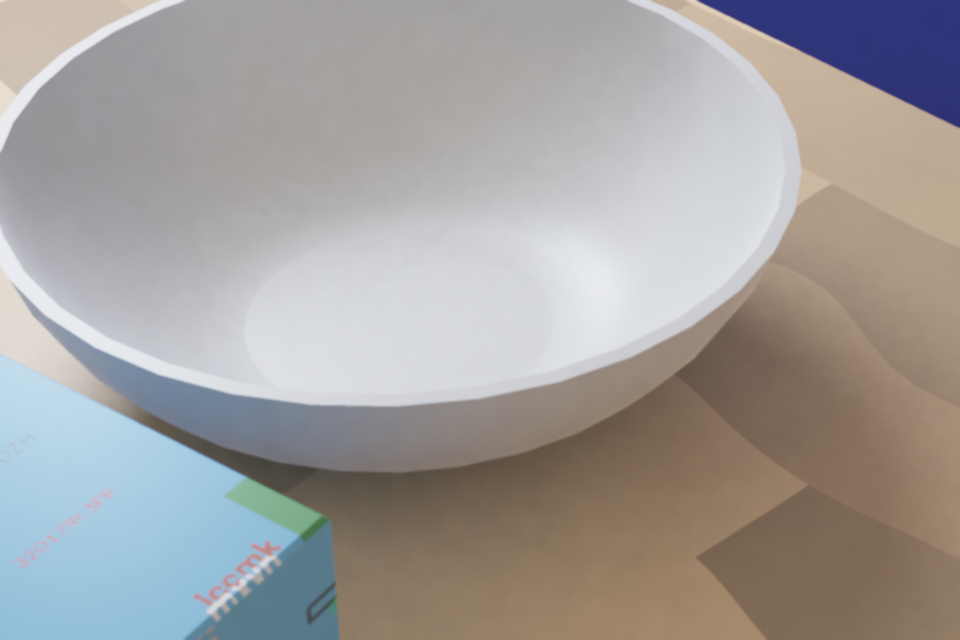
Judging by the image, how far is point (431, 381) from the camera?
390 mm

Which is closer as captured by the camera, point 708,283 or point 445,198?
point 708,283

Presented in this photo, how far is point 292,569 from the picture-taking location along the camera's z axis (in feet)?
0.843

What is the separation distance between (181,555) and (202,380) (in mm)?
74

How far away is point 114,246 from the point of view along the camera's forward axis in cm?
40.5

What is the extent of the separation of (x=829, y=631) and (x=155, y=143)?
0.573ft

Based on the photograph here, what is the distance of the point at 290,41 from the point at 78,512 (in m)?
0.198

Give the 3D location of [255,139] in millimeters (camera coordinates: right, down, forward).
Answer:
(-48, -39, 436)

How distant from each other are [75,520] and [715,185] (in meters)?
0.182

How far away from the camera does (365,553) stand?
0.359 metres

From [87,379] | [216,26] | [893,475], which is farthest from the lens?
[216,26]

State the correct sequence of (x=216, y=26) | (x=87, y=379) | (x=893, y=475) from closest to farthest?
(x=893, y=475)
(x=87, y=379)
(x=216, y=26)

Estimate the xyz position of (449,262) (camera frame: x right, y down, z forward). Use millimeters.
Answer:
(-6, -12, 421)

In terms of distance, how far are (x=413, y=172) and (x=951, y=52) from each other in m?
0.183

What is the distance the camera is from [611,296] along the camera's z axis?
0.408 meters

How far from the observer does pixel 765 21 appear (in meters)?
0.598

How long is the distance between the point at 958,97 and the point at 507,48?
169 mm

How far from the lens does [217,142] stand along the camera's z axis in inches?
17.00

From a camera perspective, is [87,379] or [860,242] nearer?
[87,379]

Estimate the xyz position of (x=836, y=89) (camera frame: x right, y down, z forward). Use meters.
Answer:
(0.085, -0.055, 0.483)

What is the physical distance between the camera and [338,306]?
0.410m

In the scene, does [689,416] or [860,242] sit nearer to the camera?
[689,416]

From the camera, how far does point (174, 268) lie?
412mm
